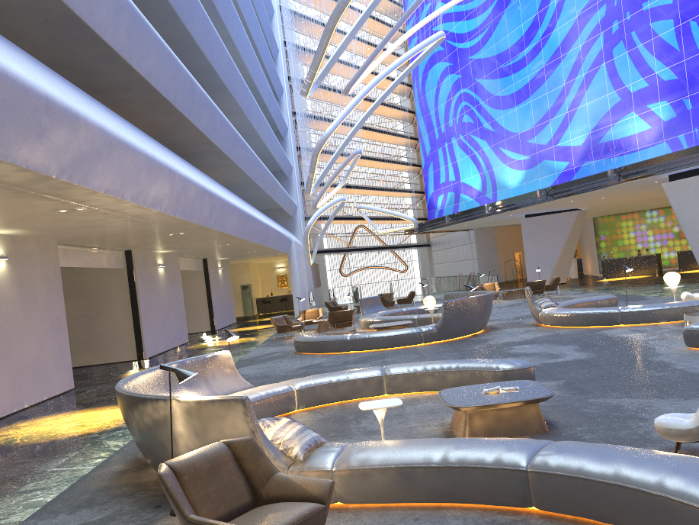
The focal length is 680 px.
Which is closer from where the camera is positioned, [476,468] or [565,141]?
[476,468]

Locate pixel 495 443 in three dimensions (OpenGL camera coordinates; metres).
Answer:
(1.14, -1.40, -5.20)

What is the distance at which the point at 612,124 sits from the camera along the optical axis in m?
28.1

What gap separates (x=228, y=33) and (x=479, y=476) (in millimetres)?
24674

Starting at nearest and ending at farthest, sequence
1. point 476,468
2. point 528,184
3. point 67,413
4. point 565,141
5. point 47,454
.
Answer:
point 476,468, point 47,454, point 67,413, point 565,141, point 528,184

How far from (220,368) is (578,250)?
185ft

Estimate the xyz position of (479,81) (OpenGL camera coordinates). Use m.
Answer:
(7.32, 10.16, -38.19)

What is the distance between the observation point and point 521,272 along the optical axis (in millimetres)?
50696

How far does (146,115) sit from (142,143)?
23.9 feet

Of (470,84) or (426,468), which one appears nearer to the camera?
(426,468)

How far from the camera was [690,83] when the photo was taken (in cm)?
2404

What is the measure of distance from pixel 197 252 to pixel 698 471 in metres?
24.4

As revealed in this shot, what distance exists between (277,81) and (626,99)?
21620 millimetres

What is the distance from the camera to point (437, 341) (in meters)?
16.1

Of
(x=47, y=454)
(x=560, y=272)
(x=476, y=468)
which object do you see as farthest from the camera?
(x=560, y=272)

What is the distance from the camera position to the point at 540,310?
17.1m

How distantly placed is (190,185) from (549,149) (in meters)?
22.7

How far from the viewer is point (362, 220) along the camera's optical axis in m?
56.7

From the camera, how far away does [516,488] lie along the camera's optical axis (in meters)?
4.81

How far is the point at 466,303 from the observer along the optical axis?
16368 mm

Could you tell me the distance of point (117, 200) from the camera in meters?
10.7

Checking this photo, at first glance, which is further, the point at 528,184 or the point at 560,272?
the point at 560,272

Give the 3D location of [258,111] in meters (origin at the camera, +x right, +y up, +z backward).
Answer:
(-3.84, 6.37, -28.77)
